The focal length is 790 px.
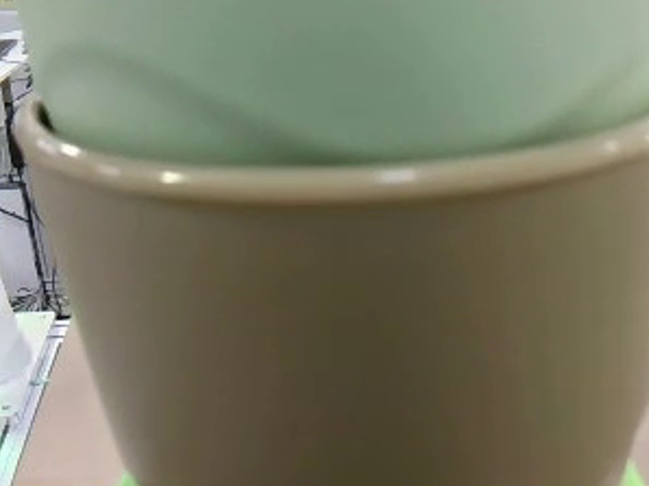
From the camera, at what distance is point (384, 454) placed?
0.072 metres

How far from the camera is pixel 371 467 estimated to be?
0.240 ft

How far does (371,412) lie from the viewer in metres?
0.070

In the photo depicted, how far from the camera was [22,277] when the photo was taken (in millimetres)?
2532

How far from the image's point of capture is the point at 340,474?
7.4cm

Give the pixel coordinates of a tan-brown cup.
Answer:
[364,378]

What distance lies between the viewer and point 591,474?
0.275 feet

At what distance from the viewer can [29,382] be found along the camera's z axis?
0.892m
